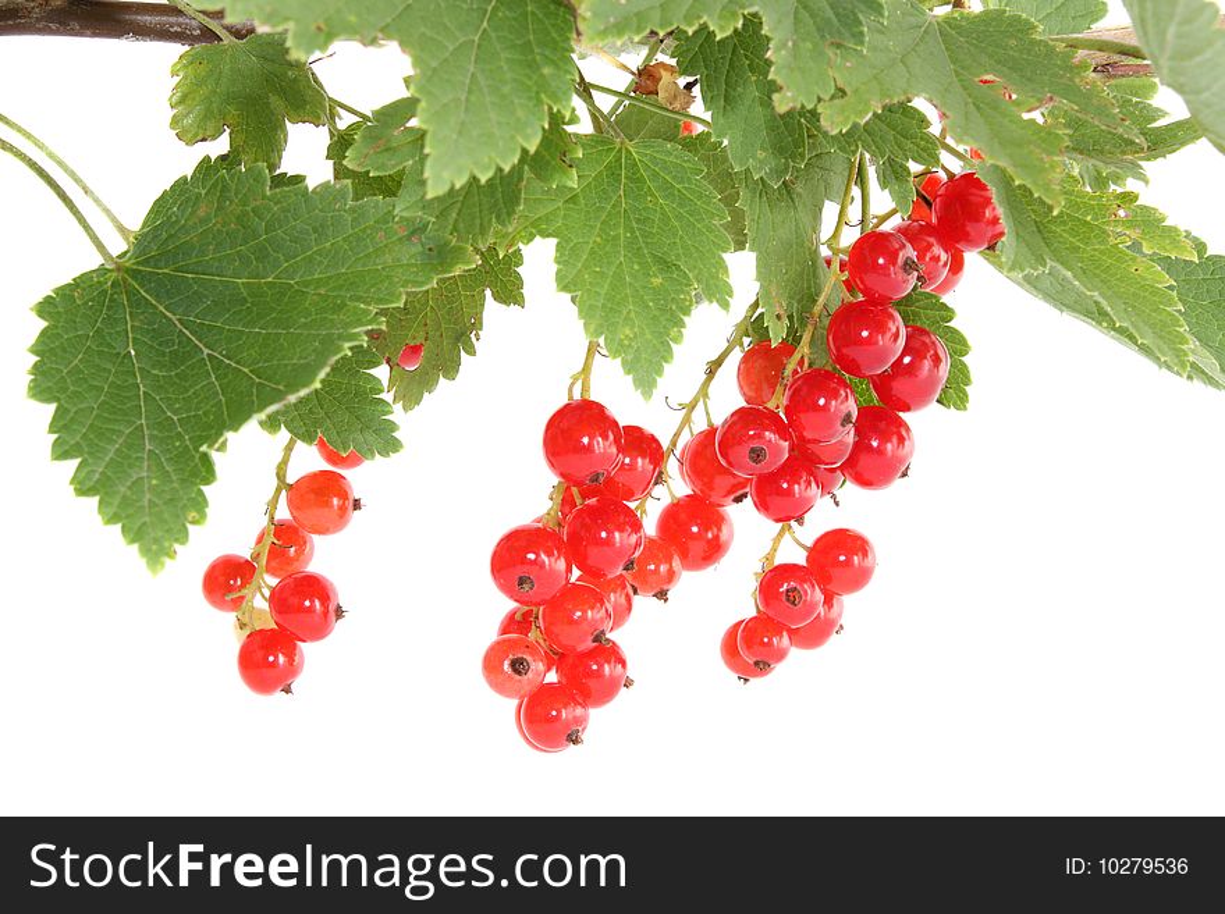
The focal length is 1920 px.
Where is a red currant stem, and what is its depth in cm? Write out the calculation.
Pixel: (824, 290)
Opposite edges: (777, 406), (858, 156)
Span in pixels = sqrt((858 - 777)^2 + (406 - 156)^2) = 263 px
Real span: about 3.0 cm
Distance = focal length * real span / span in pixels = 1920 * 3.0 / 263 = 21.9 cm
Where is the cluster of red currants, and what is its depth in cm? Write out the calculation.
Pixel: (547, 564)
Opposite edges: (536, 747), (609, 413)
Span in pixels = sqrt((609 - 536)^2 + (747 - 413)^2) = 342 px
Real span: about 4.0 cm
Distance = focal length * real span / span in pixels = 1920 * 4.0 / 342 = 22.5 cm
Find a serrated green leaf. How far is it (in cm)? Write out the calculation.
Pixel: (213, 331)
Opposite edges: (54, 457), (384, 202)
Span in pixels = sqrt((384 - 54)^2 + (457 - 202)^2) = 417 px
Real span: about 4.4 cm
Distance = focal length * real span / span in pixels = 1920 * 4.4 / 417 = 20.3 cm
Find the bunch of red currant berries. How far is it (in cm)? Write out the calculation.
Pixel: (291, 575)
Opposite edges: (247, 683), (333, 450)
Span in pixels = sqrt((333 - 247)^2 + (683 - 450)^2) = 248 px
Real span: about 3.1 cm
Distance = focal length * real span / span in pixels = 1920 * 3.1 / 248 = 24.0 cm
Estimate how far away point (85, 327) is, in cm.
20.9
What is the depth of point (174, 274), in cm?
21.0
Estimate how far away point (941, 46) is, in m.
0.20
